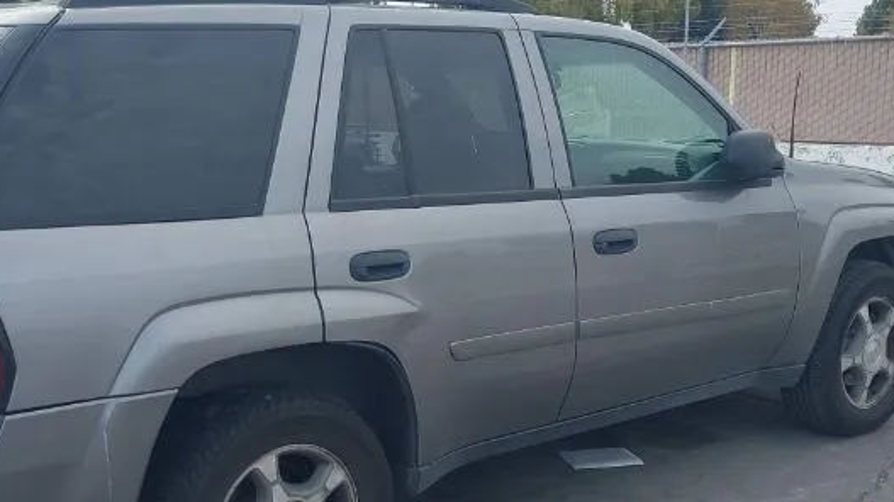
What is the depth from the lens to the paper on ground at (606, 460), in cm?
496.9
